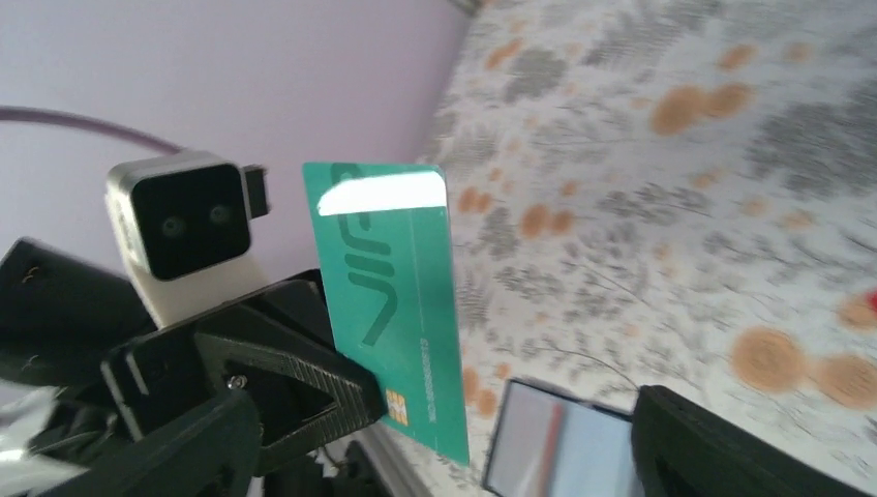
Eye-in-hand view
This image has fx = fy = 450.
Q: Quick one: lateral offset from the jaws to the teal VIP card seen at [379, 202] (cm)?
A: 1.8 centimeters left
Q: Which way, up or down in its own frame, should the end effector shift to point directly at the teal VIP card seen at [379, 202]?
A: up
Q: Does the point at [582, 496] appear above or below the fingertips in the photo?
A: below
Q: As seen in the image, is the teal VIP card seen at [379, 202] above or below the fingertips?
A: above
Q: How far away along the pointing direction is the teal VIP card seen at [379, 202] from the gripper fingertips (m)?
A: roughly 0.031 meters
